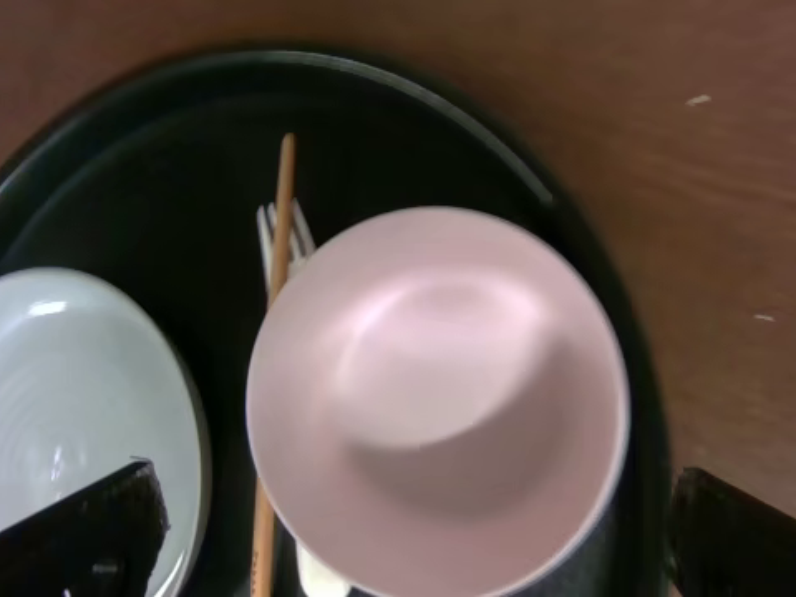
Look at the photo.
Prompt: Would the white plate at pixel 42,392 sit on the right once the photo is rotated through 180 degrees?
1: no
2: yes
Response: 2

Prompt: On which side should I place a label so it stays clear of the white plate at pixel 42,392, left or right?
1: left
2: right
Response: 2

